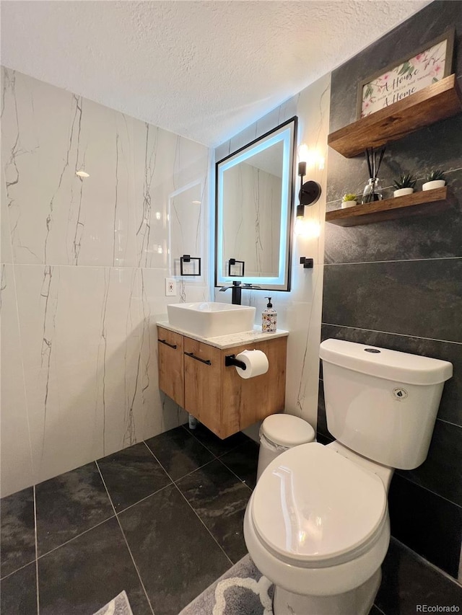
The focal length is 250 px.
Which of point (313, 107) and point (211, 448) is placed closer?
point (313, 107)

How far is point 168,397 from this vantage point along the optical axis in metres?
1.92

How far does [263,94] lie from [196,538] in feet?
7.53

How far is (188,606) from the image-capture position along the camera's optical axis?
0.90 m

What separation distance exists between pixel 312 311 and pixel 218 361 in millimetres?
588

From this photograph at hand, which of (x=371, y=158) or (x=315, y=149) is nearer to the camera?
(x=371, y=158)

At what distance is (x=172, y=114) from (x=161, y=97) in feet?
0.50

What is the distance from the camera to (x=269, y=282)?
64.2 inches

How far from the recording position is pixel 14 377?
1.33m

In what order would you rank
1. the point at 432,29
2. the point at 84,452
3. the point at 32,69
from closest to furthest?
the point at 432,29 → the point at 32,69 → the point at 84,452

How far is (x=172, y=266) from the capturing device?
1842 mm

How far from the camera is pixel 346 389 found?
1070 millimetres

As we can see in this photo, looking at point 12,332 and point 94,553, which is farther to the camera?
point 12,332

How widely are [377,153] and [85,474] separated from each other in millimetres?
2301

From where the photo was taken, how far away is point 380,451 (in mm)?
989

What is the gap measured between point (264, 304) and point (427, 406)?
3.23ft

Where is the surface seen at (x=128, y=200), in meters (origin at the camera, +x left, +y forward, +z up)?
(0.65, 1.61, 0.68)

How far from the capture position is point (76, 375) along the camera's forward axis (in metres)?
1.52

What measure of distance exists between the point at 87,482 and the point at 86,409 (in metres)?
0.40

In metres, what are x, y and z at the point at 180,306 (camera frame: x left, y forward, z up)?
(0.35, 1.74, 0.01)

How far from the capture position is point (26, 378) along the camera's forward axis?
1.36 meters

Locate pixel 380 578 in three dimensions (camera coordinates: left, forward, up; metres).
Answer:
(-0.59, 0.99, -1.07)

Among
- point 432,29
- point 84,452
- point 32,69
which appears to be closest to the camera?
point 432,29
